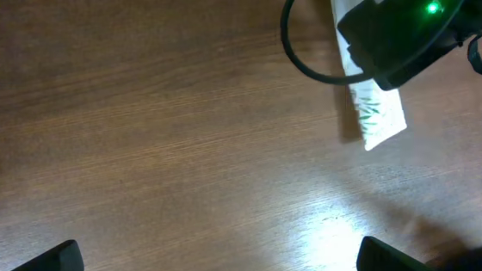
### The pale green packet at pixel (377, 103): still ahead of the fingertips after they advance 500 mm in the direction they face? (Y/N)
N.

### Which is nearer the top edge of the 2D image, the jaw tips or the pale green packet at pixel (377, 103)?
The pale green packet at pixel (377, 103).

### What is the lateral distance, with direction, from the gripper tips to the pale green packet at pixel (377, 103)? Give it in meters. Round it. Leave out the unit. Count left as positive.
-0.19

